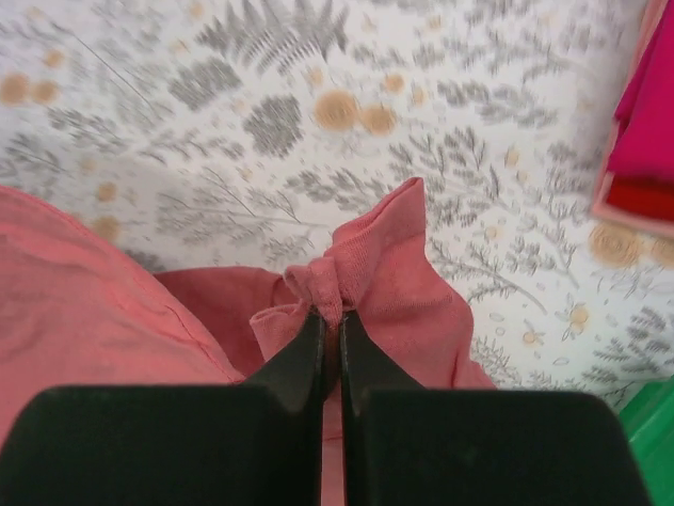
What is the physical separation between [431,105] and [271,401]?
0.378 m

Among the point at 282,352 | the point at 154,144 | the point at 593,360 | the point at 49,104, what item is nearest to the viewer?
the point at 282,352

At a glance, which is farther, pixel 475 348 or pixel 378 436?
pixel 475 348

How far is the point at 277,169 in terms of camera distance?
1.273 ft

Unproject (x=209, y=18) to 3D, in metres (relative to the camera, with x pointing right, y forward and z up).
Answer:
(-0.131, 0.429, 0.240)

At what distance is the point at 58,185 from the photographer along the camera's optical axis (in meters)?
0.422

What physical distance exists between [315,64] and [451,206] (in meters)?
0.189

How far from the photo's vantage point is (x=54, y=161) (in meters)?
0.427

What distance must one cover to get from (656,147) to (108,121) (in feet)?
1.550

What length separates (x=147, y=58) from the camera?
43.2 centimetres

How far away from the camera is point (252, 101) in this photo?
40.5 centimetres

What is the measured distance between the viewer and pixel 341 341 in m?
0.106

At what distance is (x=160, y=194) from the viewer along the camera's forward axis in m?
0.402

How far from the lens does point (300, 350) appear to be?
0.099 m

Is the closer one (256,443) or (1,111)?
(256,443)

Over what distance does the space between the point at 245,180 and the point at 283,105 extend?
0.081 m

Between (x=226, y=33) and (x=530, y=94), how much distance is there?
0.978ft

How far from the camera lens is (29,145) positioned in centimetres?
43.5

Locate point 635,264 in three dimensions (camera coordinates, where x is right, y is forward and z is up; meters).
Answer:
(0.236, 0.327, -0.009)

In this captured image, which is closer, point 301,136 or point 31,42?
point 301,136

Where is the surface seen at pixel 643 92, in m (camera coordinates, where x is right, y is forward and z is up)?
(0.204, 0.276, 0.107)

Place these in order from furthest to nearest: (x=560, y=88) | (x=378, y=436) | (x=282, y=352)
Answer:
(x=560, y=88)
(x=282, y=352)
(x=378, y=436)

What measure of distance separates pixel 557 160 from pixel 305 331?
32.2cm
